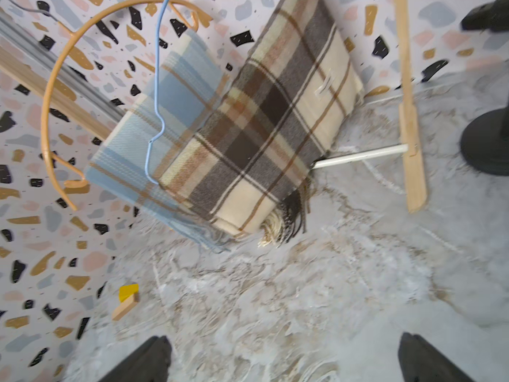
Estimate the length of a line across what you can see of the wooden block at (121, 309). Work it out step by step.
Real span ≈ 8.4 cm
Endpoints: (112, 318), (138, 295)
Span in pixels = sqrt((138 - 112)^2 + (318 - 295)^2) = 35 px
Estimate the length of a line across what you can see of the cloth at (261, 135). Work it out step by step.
Real span ≈ 37.5 cm
Endpoints: (205, 219), (336, 26)
Span in pixels = sqrt((336 - 205)^2 + (219 - 26)^2) = 233 px
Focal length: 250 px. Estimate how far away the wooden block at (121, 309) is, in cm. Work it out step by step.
Depth = focal length * real span / span in pixels = 250 * 8.4 / 35 = 60.0 cm
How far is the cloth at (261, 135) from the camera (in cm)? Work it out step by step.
Depth = focal length * real span / span in pixels = 250 * 37.5 / 233 = 40.2 cm
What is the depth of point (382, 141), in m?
0.48
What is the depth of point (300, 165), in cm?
47.3
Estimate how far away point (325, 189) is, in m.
0.50
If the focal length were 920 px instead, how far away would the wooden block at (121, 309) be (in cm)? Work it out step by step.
Depth = focal length * real span / span in pixels = 920 * 8.4 / 35 = 220.8 cm
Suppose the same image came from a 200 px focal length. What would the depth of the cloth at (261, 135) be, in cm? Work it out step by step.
Depth = focal length * real span / span in pixels = 200 * 37.5 / 233 = 32.2 cm
